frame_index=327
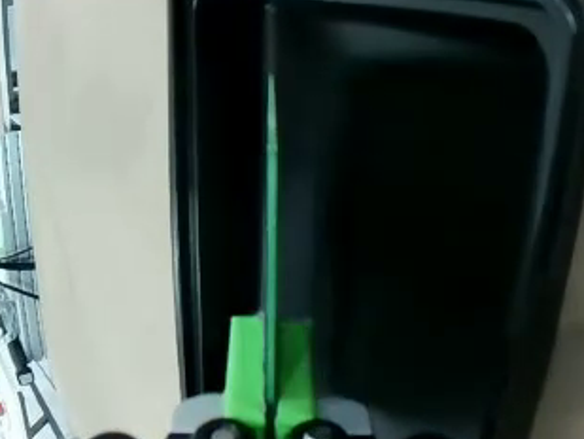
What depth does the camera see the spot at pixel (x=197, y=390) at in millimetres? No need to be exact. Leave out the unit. 241
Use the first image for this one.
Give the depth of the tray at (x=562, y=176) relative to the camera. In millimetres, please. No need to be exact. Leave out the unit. 98
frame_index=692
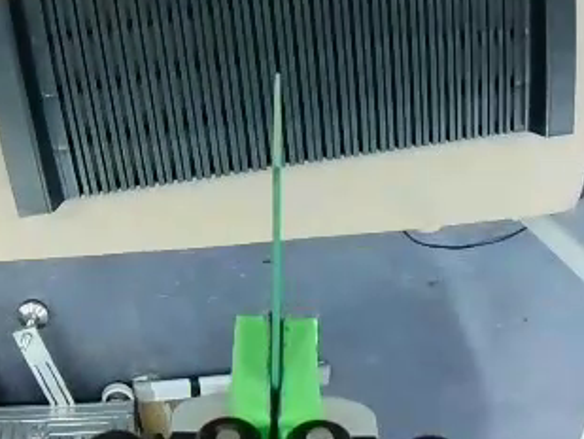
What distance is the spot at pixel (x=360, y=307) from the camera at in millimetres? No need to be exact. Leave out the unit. 1752
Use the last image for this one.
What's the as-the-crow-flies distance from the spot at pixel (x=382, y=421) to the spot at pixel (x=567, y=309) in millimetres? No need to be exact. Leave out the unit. 643
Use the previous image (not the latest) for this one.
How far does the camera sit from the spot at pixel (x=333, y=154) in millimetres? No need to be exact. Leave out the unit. 190
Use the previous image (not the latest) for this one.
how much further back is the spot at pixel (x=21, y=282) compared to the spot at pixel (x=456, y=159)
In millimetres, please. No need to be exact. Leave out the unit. 1368
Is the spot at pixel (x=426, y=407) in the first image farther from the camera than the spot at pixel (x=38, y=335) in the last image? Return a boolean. False
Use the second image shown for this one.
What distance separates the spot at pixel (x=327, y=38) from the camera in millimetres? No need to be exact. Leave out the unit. 528
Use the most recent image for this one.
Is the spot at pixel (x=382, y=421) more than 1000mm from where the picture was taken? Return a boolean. True
